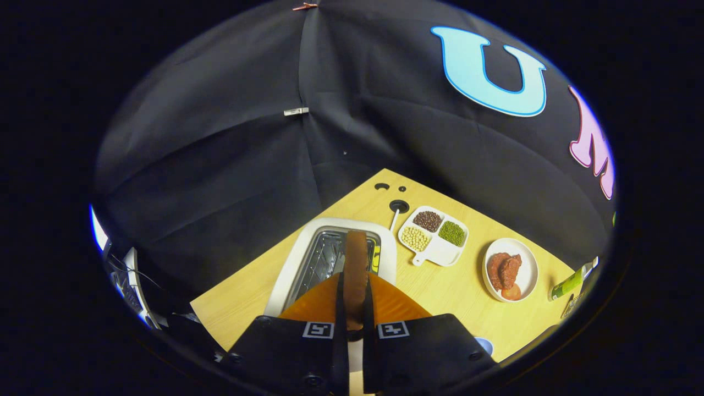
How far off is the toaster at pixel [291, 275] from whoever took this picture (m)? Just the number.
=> 0.169
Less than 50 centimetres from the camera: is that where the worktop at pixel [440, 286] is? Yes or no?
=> Yes.
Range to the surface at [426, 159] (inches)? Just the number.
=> 21.1
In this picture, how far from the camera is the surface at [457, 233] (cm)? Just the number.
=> 38.5
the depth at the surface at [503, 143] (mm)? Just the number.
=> 328
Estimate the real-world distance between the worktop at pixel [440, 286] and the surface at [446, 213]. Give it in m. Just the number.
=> 0.238
